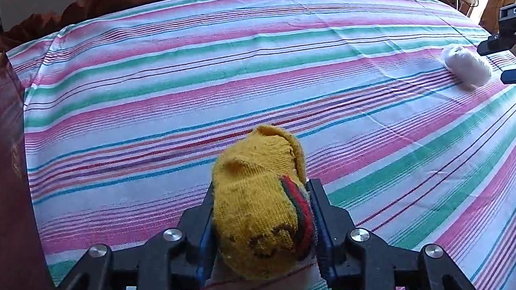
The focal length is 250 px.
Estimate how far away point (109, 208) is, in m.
0.12
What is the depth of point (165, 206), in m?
0.13
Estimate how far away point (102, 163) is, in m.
0.14
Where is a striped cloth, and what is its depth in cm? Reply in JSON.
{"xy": [136, 100], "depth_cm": 18.6}
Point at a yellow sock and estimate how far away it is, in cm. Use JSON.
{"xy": [262, 212], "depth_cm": 8.1}
